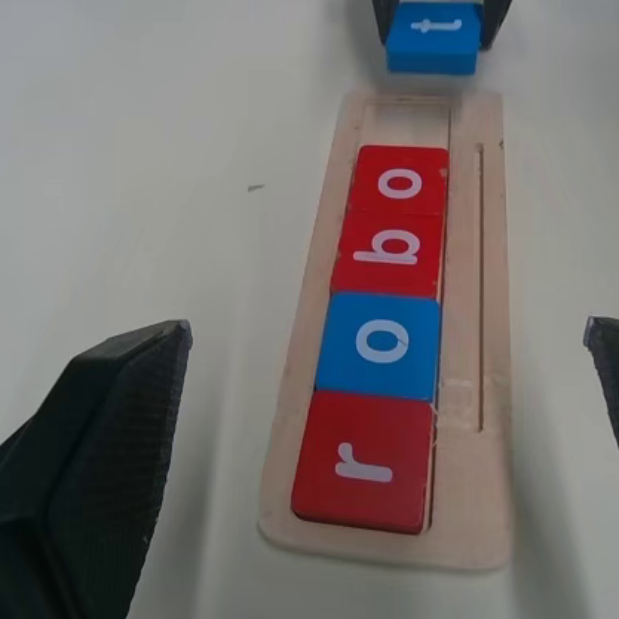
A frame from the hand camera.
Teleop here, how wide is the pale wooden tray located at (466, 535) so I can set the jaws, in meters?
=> The breadth of the pale wooden tray located at (466, 535) is about 0.057 m.
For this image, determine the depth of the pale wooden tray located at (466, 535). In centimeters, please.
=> In camera coordinates, the pale wooden tray located at (466, 535) has a depth of 12.4 cm.
